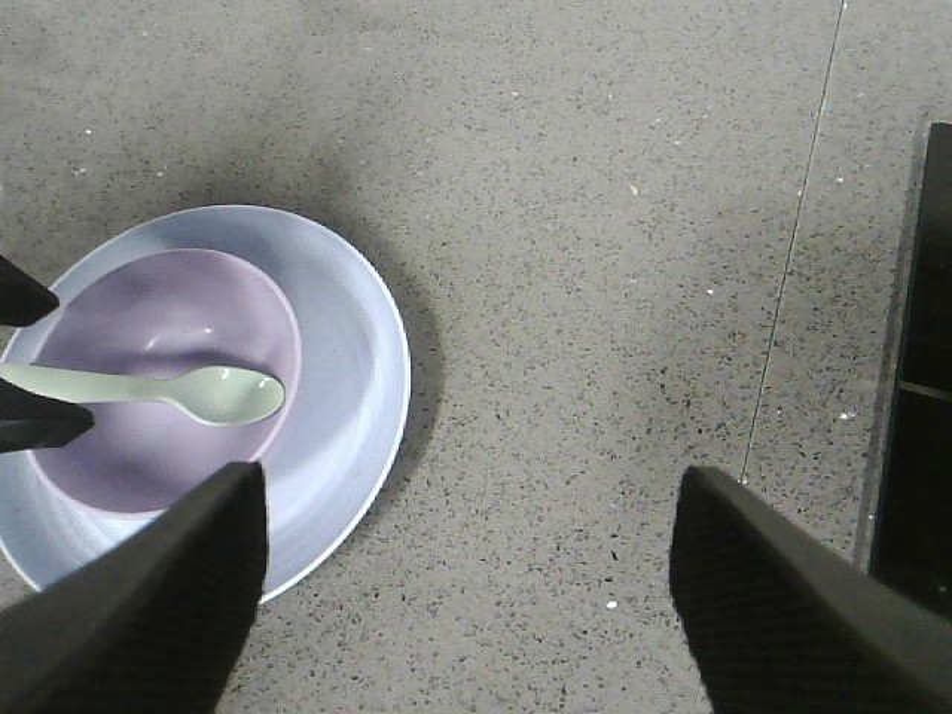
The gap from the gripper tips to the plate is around 26.5 cm.
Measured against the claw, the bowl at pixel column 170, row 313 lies left.
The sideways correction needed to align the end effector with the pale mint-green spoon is 13.0 cm left.
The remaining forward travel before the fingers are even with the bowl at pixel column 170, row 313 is 27.0 cm.
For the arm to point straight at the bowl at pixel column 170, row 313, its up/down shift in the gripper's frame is 5.9 cm down.
